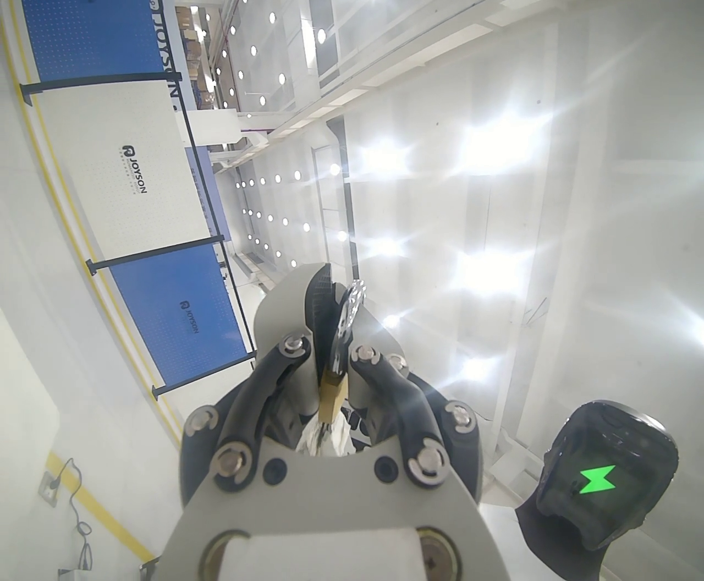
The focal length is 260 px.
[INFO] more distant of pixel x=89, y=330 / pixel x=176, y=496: pixel x=176, y=496
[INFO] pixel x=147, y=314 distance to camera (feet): 8.6
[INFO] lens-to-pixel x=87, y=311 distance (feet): 6.8
